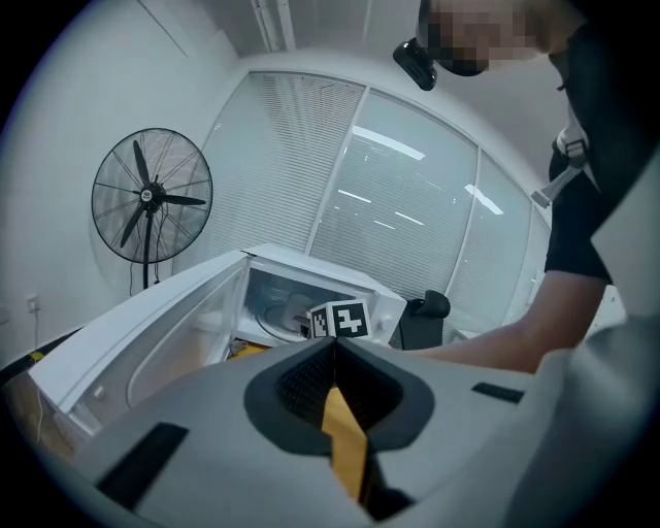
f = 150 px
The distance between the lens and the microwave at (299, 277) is 36 cm.
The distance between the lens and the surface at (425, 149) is 90 cm.
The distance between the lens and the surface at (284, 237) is 96 cm.
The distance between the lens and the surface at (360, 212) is 95 cm.
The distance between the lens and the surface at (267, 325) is 42 cm.
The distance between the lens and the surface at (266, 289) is 60 cm.
